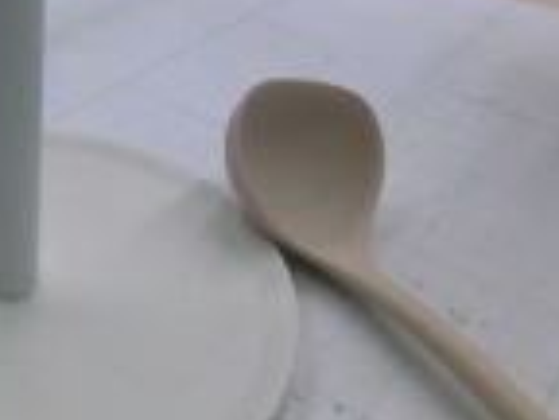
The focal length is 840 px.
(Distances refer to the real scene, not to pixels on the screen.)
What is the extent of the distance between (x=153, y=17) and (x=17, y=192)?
29.0 cm

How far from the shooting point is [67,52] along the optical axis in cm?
47.5

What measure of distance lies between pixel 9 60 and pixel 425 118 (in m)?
0.289

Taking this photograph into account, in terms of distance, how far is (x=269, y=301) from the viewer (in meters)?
0.320

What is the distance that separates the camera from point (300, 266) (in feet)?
1.173

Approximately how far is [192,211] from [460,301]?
0.373 ft

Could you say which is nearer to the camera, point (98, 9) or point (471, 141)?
point (471, 141)

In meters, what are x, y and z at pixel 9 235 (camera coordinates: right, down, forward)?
(-0.092, 0.009, 0.278)

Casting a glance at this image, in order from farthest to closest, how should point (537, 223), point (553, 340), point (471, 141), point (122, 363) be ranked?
point (471, 141) > point (537, 223) > point (553, 340) > point (122, 363)

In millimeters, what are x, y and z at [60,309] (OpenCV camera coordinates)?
(-78, 35, 297)

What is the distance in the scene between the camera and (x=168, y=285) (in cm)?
31.8

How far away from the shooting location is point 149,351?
0.948ft

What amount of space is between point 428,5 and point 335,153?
302 millimetres

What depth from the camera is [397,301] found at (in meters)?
0.331

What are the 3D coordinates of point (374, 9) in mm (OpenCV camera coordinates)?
(66, -142, 599)

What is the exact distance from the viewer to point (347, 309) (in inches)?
13.48

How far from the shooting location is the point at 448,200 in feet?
1.366

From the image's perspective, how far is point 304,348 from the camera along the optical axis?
1.049 feet

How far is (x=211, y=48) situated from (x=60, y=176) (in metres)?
0.179

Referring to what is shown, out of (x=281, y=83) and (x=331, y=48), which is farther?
(x=331, y=48)

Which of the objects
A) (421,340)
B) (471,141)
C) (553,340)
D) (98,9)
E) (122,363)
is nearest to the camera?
(122,363)

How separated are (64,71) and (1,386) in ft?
0.769

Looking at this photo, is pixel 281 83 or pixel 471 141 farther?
pixel 471 141
